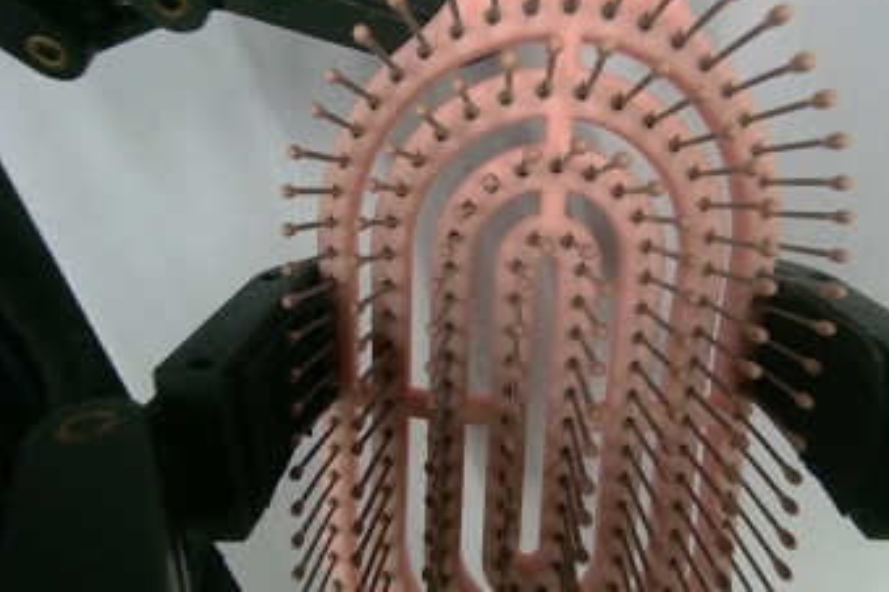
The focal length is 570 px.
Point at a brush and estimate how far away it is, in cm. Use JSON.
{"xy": [549, 179], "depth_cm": 7.8}
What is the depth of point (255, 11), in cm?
8.2
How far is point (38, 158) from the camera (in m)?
0.136
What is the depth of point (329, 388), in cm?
8.4
